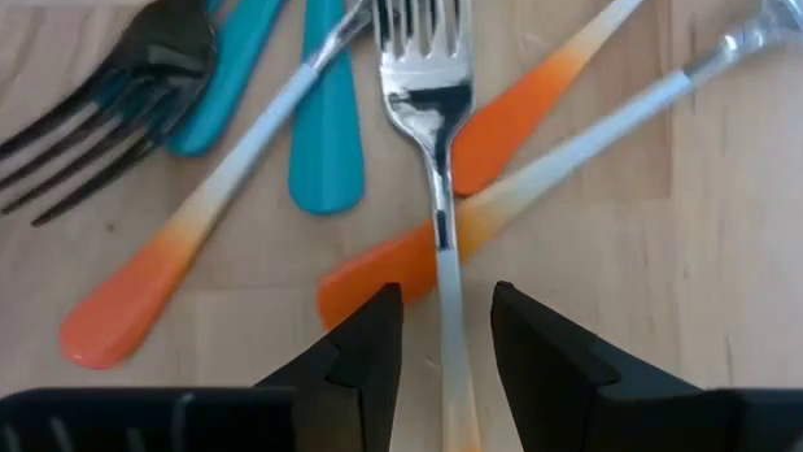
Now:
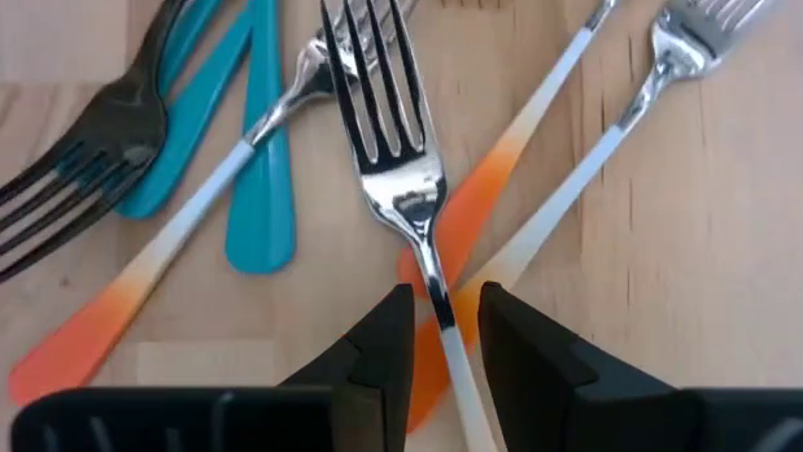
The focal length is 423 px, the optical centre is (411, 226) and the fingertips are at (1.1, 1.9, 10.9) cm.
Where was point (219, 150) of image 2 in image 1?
[279, 74]
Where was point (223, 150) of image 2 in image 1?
[283, 74]
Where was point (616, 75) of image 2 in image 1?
[709, 0]
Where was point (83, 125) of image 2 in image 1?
[123, 51]
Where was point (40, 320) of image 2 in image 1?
[86, 268]
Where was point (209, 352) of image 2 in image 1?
[272, 303]
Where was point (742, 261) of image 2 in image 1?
out of view
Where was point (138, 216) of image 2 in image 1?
[189, 151]
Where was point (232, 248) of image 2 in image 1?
[296, 186]
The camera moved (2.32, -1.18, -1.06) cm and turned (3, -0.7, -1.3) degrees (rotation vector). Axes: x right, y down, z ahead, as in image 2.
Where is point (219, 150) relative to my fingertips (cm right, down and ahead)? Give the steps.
In image 1: (279, 74)
Lens distortion: small
Corrected for the turn = (279, 74) rotated by (-3, 0.7, 1.3) degrees = (290, 96)
Disparity in x = 290 - 219 = 71 px
Pixels from centre = 290 - 411 = -121 px
Depth = (focal length · move right - pixels from centre · move ahead) / disparity = (423 · 2.32 - (-121) · (-1.06)) / 71 = (981.36 - 128.26) / 71 = 853.1 / 71 = 12.0 cm
Right of the camera = (x - centre x) · depth / focal length = (219 - 411) · 12.0 / 423 = -5.4 cm
Down from the camera = (y - centre y) · depth / focal length = (150 - 226) · 12.0 / 423 = -2.2 cm
From the fingertips = (right, down, depth) - fingertips = (-5.4, -2.2, 12.0) - (1.1, 1.9, 10.9) = (-6.5, -4.1, 1.1) cm
Between the fingers? no
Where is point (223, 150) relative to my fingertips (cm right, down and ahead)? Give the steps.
In image 1: (283, 74)
Lens distortion: small
Corrected for the turn = (283, 74) rotated by (-3, 0.7, 1.3) degrees = (294, 96)
Disparity in x = 294 - 223 = 71 px
Pixels from centre = 294 - 411 = -117 px
Depth = (focal length · move right - pixels from centre · move ahead) / disparity = (423 · 2.32 - (-117) · (-1.06)) / 71 = (981.36 - 124.02) / 71 = 857.34 / 71 = 12.1 cm
Right of the camera = (x - centre x) · depth / focal length = (223 - 411) · 12.1 / 423 = -5.4 cm
Down from the camera = (y - centre y) · depth / focal length = (150 - 226) · 12.1 / 423 = -2.2 cm
From the fingertips = (right, down, depth) - fingertips = (-5.4, -2.2, 12.1) - (1.1, 1.9, 10.9) = (-6.5, -4.1, 1.2) cm
Between the fingers? no
